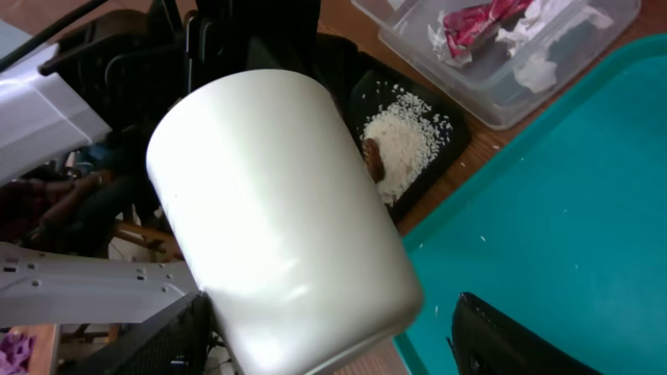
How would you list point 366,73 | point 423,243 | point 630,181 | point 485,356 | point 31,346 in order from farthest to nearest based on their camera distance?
point 31,346, point 366,73, point 423,243, point 630,181, point 485,356

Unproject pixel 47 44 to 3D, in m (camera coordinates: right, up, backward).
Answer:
(-0.198, 0.099, -0.234)

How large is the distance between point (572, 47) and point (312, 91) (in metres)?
0.355

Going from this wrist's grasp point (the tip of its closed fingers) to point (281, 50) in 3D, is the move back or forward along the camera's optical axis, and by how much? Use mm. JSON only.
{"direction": "forward", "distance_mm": 66}

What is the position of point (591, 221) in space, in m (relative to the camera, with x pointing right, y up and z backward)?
(0.243, -0.033, -0.311)

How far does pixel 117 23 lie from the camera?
0.688 ft

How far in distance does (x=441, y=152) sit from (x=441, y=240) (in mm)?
105

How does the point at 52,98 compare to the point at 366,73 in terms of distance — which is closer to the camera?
the point at 52,98

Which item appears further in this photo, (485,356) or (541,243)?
(541,243)

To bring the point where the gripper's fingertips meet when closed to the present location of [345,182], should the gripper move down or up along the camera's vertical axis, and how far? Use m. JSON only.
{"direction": "up", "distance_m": 0.036}

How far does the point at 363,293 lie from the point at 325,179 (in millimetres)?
32

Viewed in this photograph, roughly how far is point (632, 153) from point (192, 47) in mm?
378

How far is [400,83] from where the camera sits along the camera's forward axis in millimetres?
521

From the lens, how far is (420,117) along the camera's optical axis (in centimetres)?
48.1

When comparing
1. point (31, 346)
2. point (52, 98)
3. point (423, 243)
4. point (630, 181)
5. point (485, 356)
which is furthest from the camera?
point (31, 346)

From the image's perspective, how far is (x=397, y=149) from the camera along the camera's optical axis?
0.483 meters

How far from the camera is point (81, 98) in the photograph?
212 millimetres

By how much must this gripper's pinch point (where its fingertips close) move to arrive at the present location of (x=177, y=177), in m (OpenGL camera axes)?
(-0.044, 0.037, -0.004)

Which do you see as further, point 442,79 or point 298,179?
point 442,79

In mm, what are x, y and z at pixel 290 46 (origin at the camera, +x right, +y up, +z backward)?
(-20, 69, -166)

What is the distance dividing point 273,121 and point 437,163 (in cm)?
34.8

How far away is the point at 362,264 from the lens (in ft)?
0.281

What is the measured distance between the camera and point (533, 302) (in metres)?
0.319

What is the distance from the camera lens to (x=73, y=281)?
1.007 ft

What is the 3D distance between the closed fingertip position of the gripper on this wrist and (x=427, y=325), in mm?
326

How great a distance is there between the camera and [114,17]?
217 mm

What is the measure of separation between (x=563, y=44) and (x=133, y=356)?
0.410m
